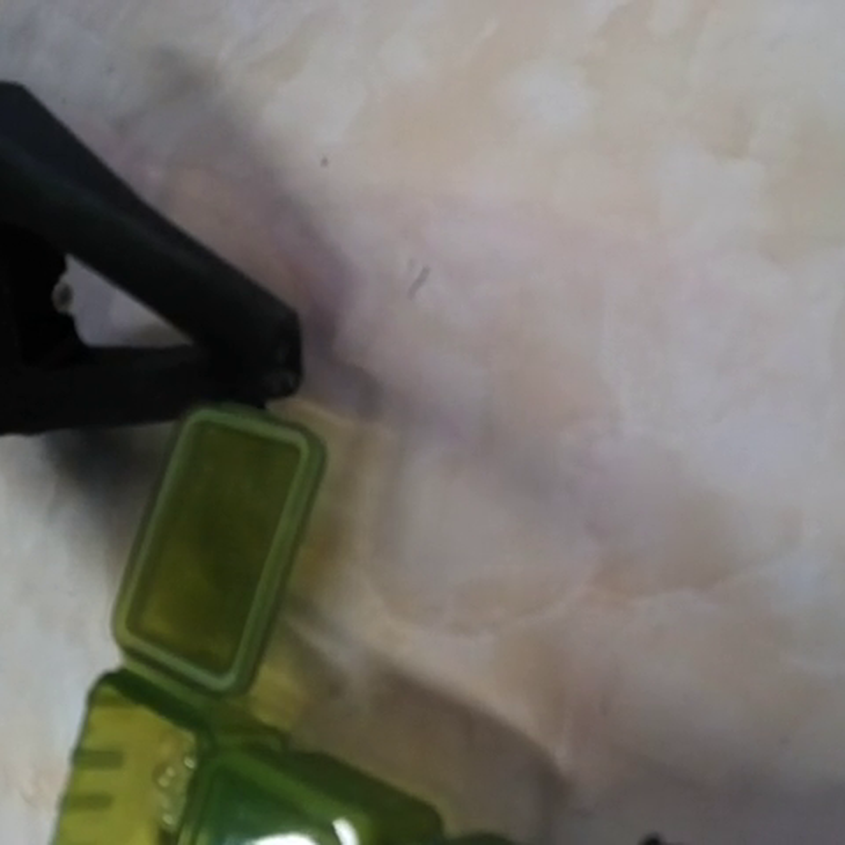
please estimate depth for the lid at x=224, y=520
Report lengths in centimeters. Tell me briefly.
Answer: Depth: 12.8cm.
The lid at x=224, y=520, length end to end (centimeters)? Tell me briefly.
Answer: 4.1cm end to end.
